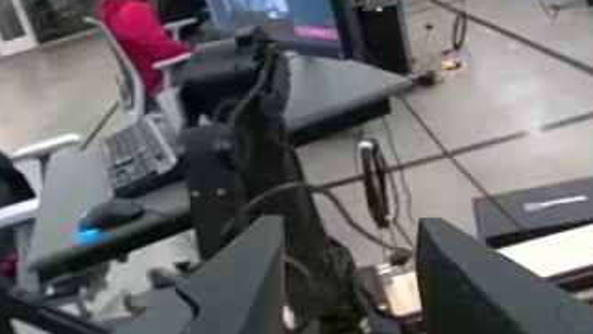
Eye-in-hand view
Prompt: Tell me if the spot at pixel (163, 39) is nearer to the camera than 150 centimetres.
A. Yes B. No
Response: B

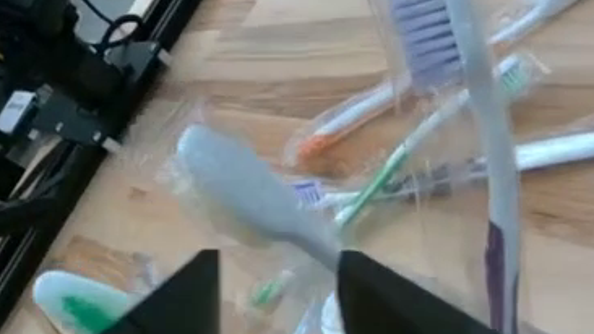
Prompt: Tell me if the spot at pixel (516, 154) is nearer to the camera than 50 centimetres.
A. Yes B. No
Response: A

